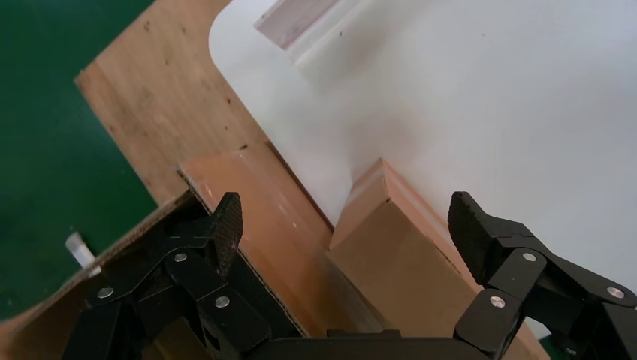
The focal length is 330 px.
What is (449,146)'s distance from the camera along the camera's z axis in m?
0.40

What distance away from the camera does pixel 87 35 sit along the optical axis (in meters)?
1.18

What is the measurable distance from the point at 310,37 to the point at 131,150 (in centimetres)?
106.4

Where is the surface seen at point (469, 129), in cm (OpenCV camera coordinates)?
(18.0, -6.6, 39.2)

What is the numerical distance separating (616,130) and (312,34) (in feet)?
1.20

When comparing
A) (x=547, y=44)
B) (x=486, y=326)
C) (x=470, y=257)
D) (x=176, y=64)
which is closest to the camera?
(x=486, y=326)

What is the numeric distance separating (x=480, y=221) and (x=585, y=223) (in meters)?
0.38

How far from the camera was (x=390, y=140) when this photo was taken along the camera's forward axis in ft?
1.33

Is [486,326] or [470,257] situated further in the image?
[470,257]

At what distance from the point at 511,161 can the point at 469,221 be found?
0.31 metres

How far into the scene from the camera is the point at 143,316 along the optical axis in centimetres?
9.5

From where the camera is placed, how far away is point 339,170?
0.42 m

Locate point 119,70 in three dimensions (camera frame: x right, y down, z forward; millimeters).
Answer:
(-691, -395, 1122)

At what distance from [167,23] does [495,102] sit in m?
1.07

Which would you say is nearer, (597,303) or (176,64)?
(597,303)

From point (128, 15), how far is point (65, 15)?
254mm

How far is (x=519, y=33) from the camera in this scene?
0.36 metres

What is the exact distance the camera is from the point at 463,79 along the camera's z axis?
0.38 m

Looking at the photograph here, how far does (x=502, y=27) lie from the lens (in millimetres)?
360

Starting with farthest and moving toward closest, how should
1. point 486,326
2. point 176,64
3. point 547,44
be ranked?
point 176,64 → point 547,44 → point 486,326

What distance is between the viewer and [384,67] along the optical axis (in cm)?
38.4

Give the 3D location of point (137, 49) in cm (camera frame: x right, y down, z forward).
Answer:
(-61.7, -45.5, 109.6)

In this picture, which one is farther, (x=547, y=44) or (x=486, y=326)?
(x=547, y=44)
